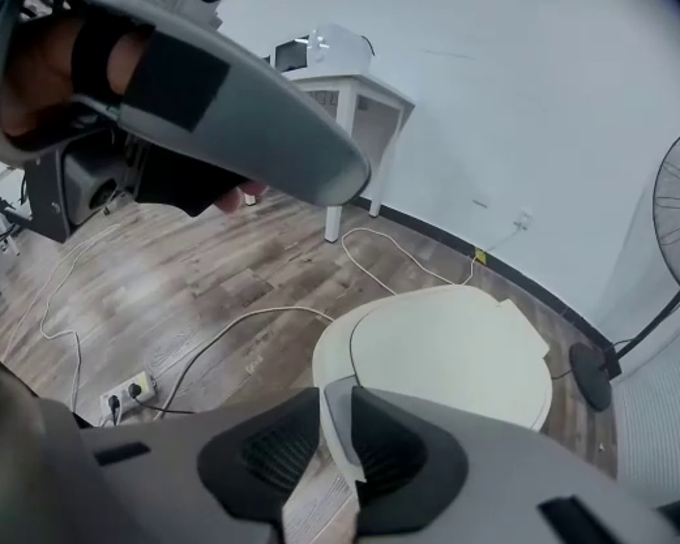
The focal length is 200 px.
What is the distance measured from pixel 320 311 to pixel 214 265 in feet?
1.913

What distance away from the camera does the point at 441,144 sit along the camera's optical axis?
100.3 cm

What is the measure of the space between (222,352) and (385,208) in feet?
4.371

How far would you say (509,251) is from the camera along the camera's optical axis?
1.015m

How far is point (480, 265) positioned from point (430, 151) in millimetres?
769

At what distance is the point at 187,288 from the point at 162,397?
47.4 cm

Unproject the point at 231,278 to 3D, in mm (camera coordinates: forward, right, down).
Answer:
(818, -481, 23)

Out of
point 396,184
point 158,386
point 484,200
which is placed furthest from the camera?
point 396,184

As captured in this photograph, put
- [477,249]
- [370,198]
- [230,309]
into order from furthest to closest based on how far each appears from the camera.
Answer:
[370,198] > [477,249] > [230,309]

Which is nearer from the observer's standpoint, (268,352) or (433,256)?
(268,352)

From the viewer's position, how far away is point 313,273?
2.936 ft

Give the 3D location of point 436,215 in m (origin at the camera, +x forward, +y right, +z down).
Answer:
(1.224, 0.626, -0.372)

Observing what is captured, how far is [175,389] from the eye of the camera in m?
0.434

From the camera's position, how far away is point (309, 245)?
106.0 cm

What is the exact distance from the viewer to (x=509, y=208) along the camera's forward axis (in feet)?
3.038

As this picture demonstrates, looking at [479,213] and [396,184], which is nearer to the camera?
[479,213]

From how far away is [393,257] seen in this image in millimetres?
1067

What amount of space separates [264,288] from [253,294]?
0.159ft

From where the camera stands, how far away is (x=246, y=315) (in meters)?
0.680

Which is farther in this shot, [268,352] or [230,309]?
[230,309]

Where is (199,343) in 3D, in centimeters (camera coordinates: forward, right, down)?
(56.3, -48.3, 23.8)

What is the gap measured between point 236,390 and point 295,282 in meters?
0.481

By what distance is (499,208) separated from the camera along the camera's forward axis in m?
0.964
